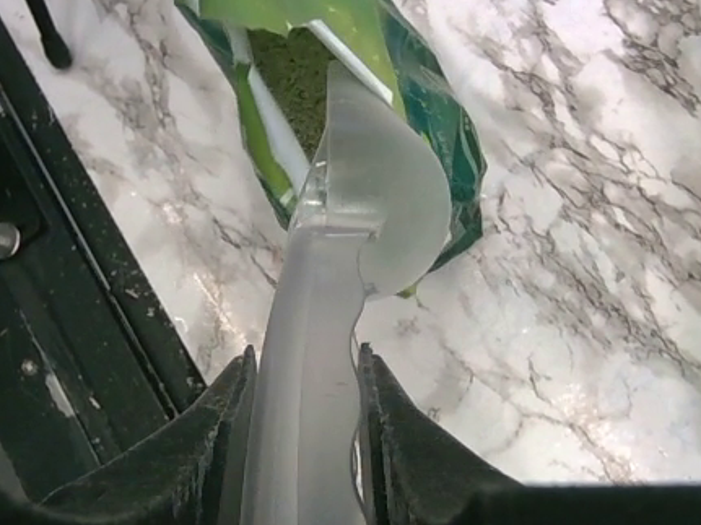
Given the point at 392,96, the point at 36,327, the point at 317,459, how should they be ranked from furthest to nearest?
1. the point at 36,327
2. the point at 392,96
3. the point at 317,459

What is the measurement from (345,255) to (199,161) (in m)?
0.340

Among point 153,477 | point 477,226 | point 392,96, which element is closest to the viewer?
point 153,477

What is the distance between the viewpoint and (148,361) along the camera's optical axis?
0.461 metres

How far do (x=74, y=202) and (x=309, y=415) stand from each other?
428mm

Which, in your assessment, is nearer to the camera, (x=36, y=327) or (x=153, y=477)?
(x=153, y=477)

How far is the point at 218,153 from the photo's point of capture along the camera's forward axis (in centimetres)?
47.5

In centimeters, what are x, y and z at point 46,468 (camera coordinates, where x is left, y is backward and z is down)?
(22.3, -45.6, 15.1)

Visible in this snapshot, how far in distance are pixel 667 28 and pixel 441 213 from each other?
0.339 meters

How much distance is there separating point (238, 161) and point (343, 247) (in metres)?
0.322

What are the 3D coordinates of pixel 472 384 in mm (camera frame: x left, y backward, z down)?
(-80, -421, 81)

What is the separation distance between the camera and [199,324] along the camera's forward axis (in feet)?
1.499

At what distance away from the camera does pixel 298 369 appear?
13.2 cm

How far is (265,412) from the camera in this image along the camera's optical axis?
0.408 ft

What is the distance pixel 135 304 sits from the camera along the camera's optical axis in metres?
0.470

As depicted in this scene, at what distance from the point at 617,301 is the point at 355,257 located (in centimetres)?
30.2

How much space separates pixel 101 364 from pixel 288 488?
1.295 feet

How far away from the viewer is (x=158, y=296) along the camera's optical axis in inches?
18.29

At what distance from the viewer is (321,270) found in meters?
0.158

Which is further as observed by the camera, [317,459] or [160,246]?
[160,246]

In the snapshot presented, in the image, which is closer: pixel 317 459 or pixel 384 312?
pixel 317 459

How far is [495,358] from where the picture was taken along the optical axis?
42.1 cm

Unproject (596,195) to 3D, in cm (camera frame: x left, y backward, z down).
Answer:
(-16.3, -42.7, -4.4)
